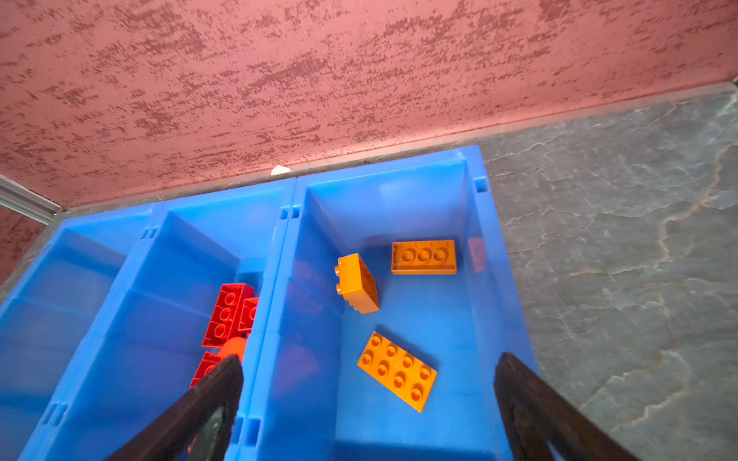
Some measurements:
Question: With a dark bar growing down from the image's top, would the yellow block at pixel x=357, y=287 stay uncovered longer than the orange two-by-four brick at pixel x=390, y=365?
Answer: no

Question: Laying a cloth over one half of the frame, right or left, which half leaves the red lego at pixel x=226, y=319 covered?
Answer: left

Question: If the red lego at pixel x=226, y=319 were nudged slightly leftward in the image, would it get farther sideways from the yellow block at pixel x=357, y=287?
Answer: yes

